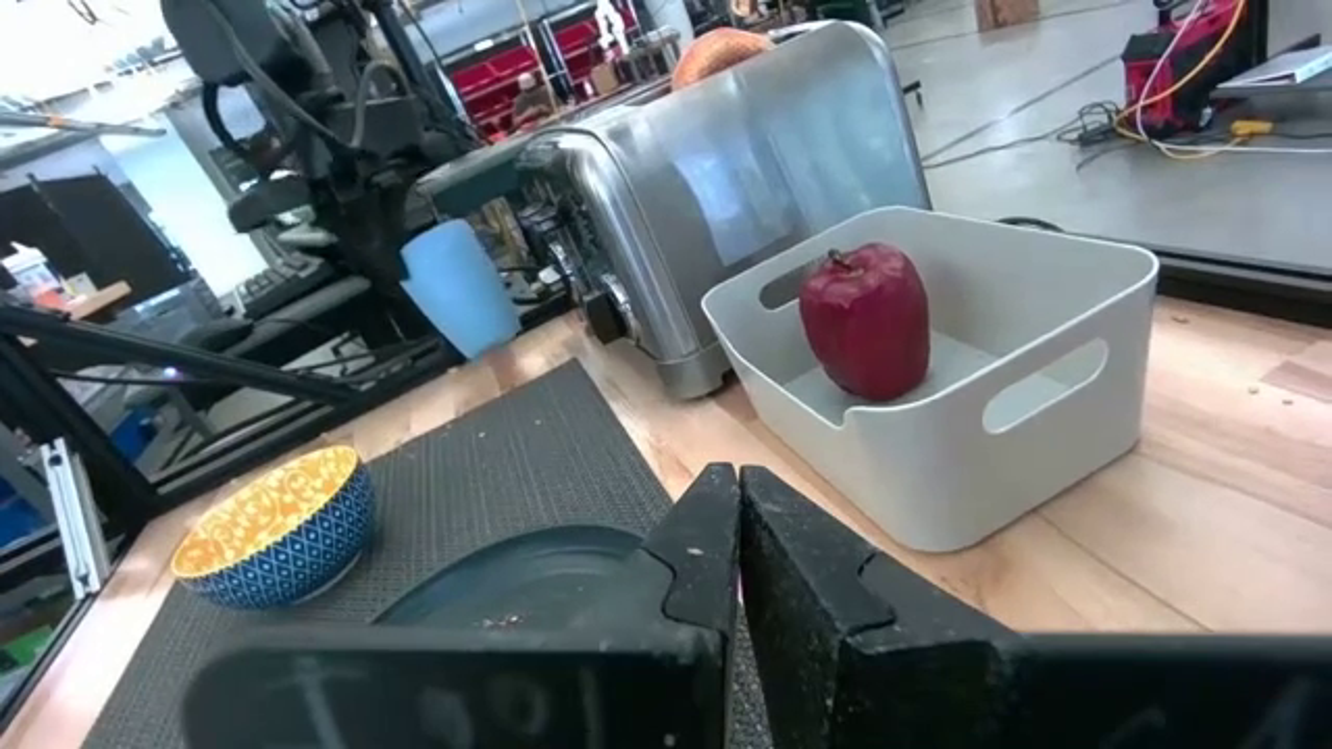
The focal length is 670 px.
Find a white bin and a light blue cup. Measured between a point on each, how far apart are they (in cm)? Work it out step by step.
White bin: at (945, 458), depth ≈ 24.4 cm
Light blue cup: at (454, 288), depth ≈ 57.1 cm
Offset across the image ≈ 30.5 cm
Depth offset = 57.1 − 24.4 = 32.7 cm
Distance = √(offset across the image² + depth offset²) = √(30.5² + 32.7²) = 44.7 cm
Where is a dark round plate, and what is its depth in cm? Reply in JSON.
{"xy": [525, 581], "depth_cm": 33.9}
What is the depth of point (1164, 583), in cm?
22.8
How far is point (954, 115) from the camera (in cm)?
407.2
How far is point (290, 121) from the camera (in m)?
0.46
